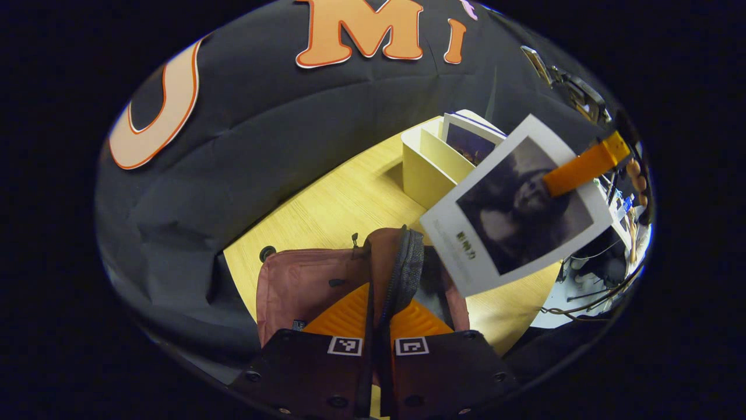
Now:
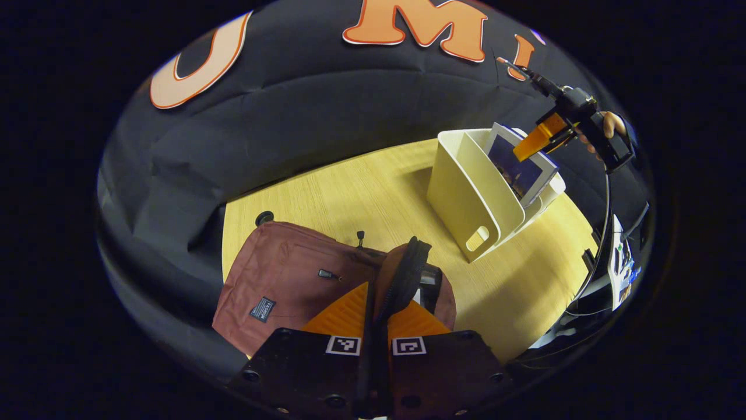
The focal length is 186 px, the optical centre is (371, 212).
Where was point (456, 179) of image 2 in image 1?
[427, 171]
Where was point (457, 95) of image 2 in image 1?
[403, 94]
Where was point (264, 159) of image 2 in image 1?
[248, 197]
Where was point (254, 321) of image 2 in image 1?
hidden
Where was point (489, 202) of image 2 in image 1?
[460, 181]
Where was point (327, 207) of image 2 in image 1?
[322, 225]
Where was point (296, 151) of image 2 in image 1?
[277, 182]
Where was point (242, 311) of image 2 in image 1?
hidden
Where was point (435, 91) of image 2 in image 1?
[383, 96]
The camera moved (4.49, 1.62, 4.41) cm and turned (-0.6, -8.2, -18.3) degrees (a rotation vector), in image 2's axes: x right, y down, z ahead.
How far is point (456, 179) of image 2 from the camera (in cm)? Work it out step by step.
Match in image 1: (427, 171)
Lens distortion: too large to triangulate
Estimated depth ≈ 32.2 cm
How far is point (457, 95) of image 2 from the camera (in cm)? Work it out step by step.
Match in image 1: (403, 94)
Lens distortion: too large to triangulate
Estimated depth ≈ 37.7 cm
